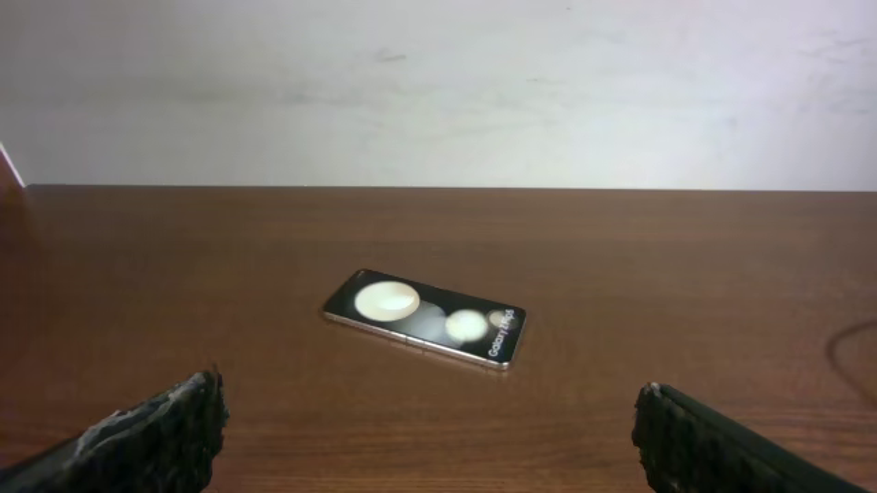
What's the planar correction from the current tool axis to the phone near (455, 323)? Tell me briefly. You'd move 1.4 centimeters to the right and 14.8 centimeters down.
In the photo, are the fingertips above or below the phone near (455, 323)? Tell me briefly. In the photo, the fingertips are below the phone near (455, 323).
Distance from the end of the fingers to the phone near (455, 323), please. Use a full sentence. Distance from the claw tips to the phone near (455, 323) is estimated at 27.7 centimeters.
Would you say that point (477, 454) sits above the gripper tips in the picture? No.
